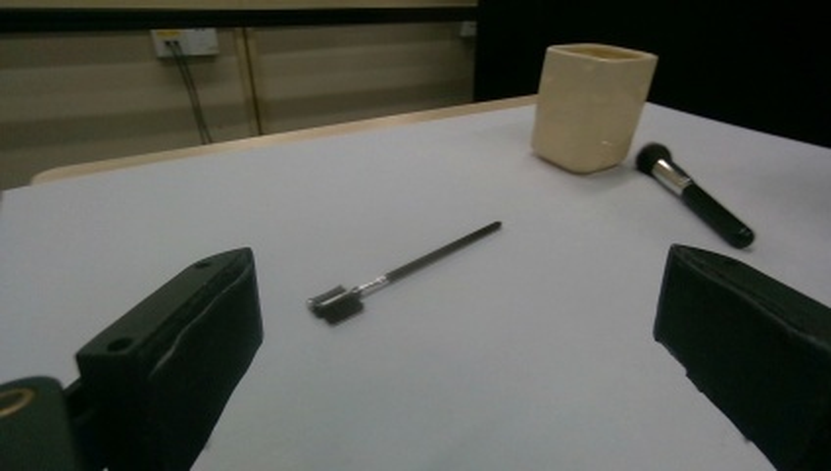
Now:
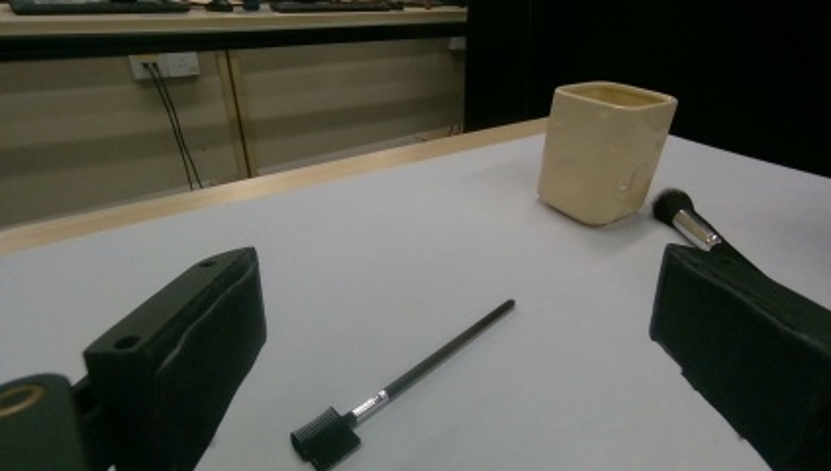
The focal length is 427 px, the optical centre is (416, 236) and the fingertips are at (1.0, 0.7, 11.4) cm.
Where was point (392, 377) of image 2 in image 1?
[392, 267]
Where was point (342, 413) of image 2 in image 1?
[349, 288]
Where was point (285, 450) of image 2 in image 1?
[302, 310]
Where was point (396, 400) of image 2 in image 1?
[395, 284]
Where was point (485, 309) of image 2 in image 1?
[474, 226]
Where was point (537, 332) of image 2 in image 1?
[520, 246]
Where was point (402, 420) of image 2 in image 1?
[400, 299]
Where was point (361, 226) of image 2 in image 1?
[368, 167]
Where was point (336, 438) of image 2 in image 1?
[344, 304]
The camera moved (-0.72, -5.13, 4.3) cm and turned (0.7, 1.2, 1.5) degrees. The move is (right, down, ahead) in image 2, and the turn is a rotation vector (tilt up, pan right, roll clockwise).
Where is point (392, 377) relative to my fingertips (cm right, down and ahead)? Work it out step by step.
In image 1: (392, 267)
Lens distortion: small
Without the rotation = (392, 267) rotated by (-0.7, -1.2, -1.5) degrees = (384, 273)
Parallax in y = 273 - 377 = -104 px
Pixels from centre = 273 - 236 = 37 px
Depth = (focal length × move down - pixels from centre × move ahead) / parallax = (427 × (-5.13) - 37 × 4.3) / (-104) = (-2190.51 - 159.1) / (-104) = -2349.61 / (-104) = 22.6 cm
Right of the camera = (x - centre x) × depth / focal length = (392 - 416) × 22.6 / 427 = -1.3 cm
Down from the camera = (y - centre y) × depth / focal length = (377 - 236) × 22.6 / 427 = 7.5 cm
Offset = (right, down, depth) - fingertips = (-1.3, 7.5, 22.6) - (1.0, 0.7, 11.4) = (-2.3, 6.8, 11.2) cm
Would closing now pinch that exact spot? no
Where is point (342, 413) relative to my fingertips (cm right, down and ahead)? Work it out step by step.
In image 1: (349, 288)
Lens distortion: small
Without the rotation = (349, 288) rotated by (-0.7, -1.2, -1.5) degrees = (341, 295)
Parallax in y = 295 - 413 = -118 px
Pixels from centre = 295 - 236 = 59 px
Depth = (focal length × move down - pixels from centre × move ahead) / parallax = (427 × (-5.13) - 59 × 4.3) / (-118) = (-2190.51 - 253.7) / (-118) = -2444.21 / (-118) = 20.7 cm
Right of the camera = (x - centre x) × depth / focal length = (342 - 416) × 20.7 / 427 = -3.6 cm
Down from the camera = (y - centre y) × depth / focal length = (413 - 236) × 20.7 / 427 = 8.6 cm
Offset = (right, down, depth) - fingertips = (-3.6, 8.6, 20.7) - (1.0, 0.7, 11.4) = (-4.6, 7.9, 9.3) cm
Would closing now pinch that exact spot? no
